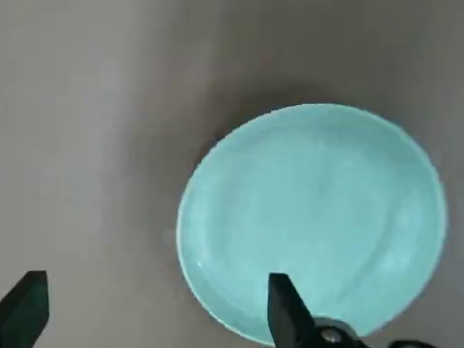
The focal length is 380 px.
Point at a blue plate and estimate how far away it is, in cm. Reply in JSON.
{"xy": [318, 194], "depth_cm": 30.3}
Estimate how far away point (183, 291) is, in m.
0.329
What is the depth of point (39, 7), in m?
0.281
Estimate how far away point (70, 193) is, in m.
0.311
